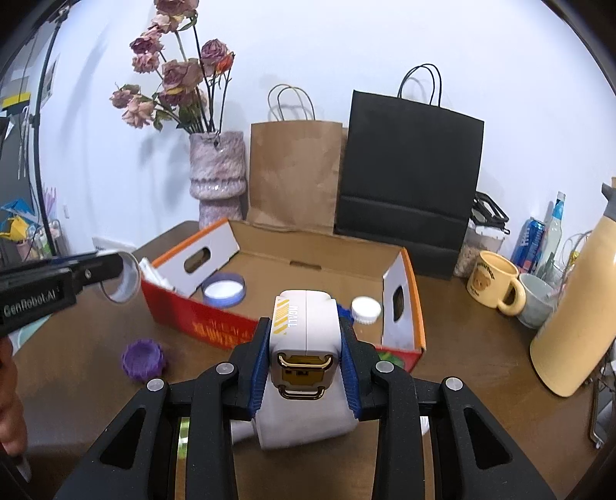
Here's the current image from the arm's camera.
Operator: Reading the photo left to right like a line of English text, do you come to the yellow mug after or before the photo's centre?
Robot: After
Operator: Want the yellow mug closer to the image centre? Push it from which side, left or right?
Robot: Right
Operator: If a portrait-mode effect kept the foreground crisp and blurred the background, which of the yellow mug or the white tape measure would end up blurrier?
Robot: The yellow mug
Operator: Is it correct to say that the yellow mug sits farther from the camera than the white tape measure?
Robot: Yes
